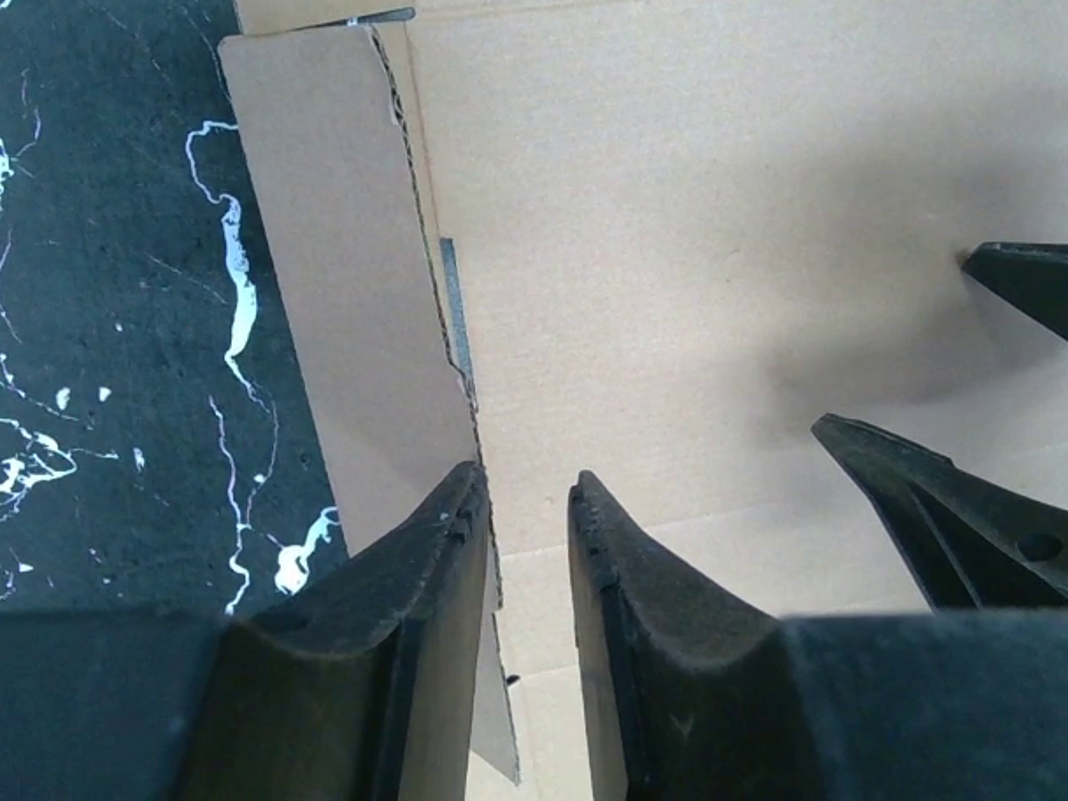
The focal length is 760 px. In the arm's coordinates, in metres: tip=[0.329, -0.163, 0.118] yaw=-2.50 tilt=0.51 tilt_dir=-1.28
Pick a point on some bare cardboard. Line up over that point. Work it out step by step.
Bare cardboard: pixel (316, 99)
Spot straight below the gripper: (468, 321)
Error right in the image ≈ -0.040 m
Error up in the image ≈ 0.067 m
Image right, in the arm's axes = (cos(yaw), sin(yaw)) = (cos(-2.50), sin(-2.50)) = (-0.801, -0.598)
Image up, in the arm's axes = (-sin(yaw), cos(yaw)) = (0.598, -0.801)
Move = error right * image right + error up * image up = -0.040 * (-0.801, -0.598) + 0.067 * (0.598, -0.801) = (0.072, -0.030) m
Goal = tip + move = (0.329, -0.163) + (0.072, -0.030) = (0.401, -0.193) m
Distance to move = sqrt(0.072^2 + (-0.030)^2) = 0.078 m
Lined up before moving (within 0.02 m)? 0.078 >= 0.02, so no
